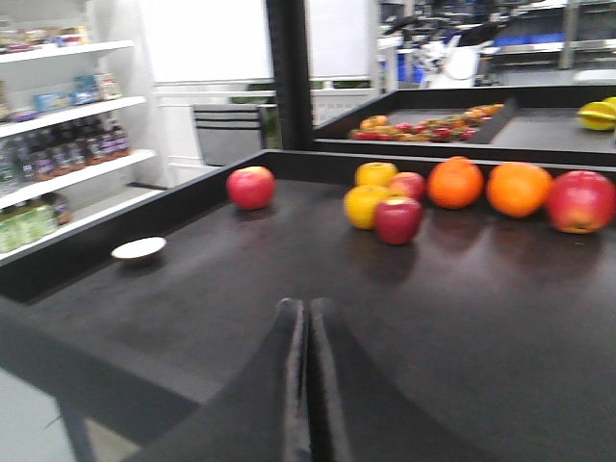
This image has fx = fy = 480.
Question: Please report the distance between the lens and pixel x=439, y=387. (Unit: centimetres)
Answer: ~47.8 centimetres

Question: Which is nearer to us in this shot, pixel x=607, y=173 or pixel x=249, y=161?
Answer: Pixel x=607, y=173

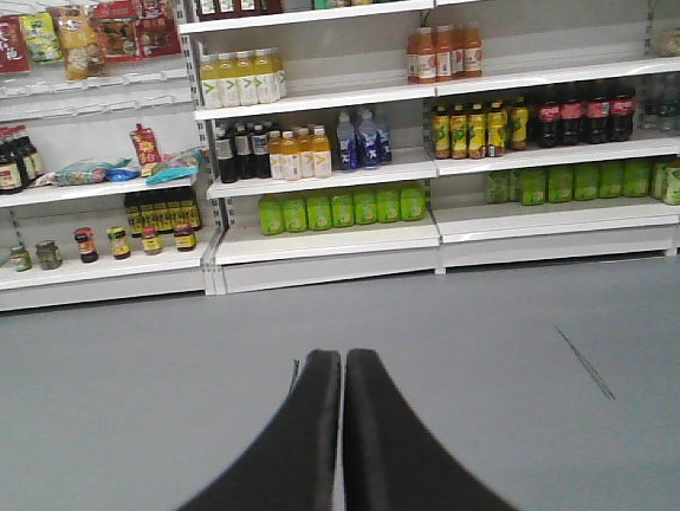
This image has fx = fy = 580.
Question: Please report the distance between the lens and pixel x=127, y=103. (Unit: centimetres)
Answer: ~246.7 centimetres

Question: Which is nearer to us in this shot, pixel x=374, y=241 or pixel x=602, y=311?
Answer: Pixel x=602, y=311

